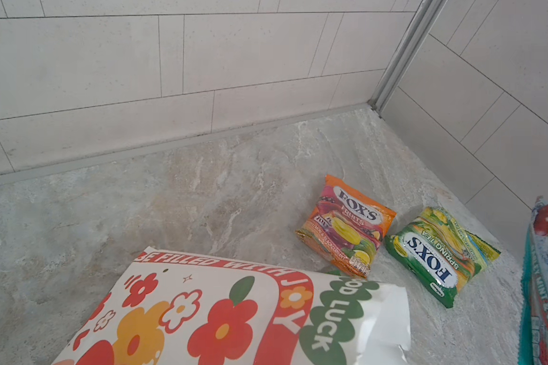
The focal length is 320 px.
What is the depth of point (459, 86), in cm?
66.3
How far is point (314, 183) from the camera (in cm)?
59.4
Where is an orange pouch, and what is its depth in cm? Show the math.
Position in the image: (345, 229)
Edges: (314, 210), (379, 246)
Apparent size = √((379 − 314)² + (246 − 210)²) = 74 px
True size ≈ 12.3 cm
Depth = focal length × true size / apparent size = 320 × 12.3 / 74 = 53.2 cm
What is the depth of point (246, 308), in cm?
17.2
